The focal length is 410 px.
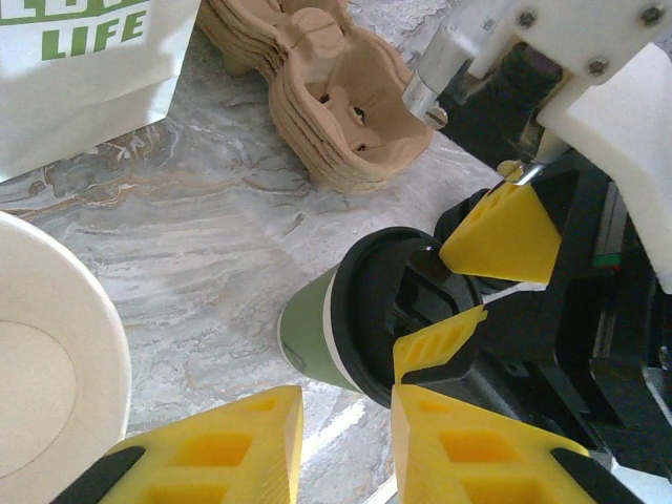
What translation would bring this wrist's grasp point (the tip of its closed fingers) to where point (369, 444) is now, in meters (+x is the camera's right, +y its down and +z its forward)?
(0.019, 0.103, 0.201)

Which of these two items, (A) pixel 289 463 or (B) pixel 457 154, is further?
(B) pixel 457 154

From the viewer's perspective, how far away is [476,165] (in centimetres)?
43.8

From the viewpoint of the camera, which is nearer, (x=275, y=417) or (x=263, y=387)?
(x=275, y=417)

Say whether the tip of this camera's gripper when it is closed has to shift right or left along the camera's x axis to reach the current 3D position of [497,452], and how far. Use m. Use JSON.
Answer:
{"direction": "right", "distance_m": 0.025}

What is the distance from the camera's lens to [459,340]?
0.396 ft

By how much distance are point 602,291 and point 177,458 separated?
9.5 centimetres

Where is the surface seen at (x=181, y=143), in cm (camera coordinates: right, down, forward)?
(-11.1, -7.6, 28.4)

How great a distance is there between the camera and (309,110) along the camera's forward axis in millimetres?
251

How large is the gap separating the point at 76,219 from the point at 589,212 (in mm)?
257

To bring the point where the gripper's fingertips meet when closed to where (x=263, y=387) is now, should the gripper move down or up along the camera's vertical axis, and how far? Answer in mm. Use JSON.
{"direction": "down", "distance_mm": 53}

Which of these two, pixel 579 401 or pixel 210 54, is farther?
pixel 210 54

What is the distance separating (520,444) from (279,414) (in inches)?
1.60

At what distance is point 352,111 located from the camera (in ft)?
1.053

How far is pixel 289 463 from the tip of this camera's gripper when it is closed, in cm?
2.0

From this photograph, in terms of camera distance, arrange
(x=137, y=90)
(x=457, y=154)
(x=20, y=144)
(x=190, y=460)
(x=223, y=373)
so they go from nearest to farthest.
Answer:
(x=190, y=460)
(x=20, y=144)
(x=137, y=90)
(x=223, y=373)
(x=457, y=154)

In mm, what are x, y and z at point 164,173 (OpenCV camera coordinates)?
(-117, -52, 272)

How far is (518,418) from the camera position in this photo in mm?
111

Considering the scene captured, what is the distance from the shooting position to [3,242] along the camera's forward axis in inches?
3.75

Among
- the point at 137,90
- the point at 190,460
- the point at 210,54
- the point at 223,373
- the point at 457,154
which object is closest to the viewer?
the point at 190,460

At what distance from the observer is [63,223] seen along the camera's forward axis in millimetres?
236

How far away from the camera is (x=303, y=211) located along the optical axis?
12.52 inches

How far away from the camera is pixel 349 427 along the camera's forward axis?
0.951 feet

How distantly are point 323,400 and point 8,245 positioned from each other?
0.227 m

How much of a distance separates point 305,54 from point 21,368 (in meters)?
0.231

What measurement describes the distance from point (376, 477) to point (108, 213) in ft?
0.823

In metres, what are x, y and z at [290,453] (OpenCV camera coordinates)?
(-0.010, 0.038, 0.078)
